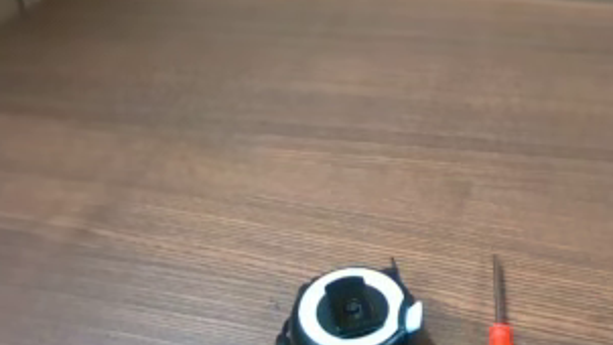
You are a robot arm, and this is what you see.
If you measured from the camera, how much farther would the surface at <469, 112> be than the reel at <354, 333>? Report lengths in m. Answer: 0.176 metres
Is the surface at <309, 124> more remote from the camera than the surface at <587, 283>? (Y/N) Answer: Y
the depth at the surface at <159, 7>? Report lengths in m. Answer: 0.648 metres
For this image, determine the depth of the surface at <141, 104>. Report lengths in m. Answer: 0.502 metres
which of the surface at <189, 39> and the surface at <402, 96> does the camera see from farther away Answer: the surface at <189, 39>
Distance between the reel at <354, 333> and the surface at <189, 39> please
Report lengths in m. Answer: 0.383 metres
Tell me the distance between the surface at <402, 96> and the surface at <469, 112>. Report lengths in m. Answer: 0.052 metres
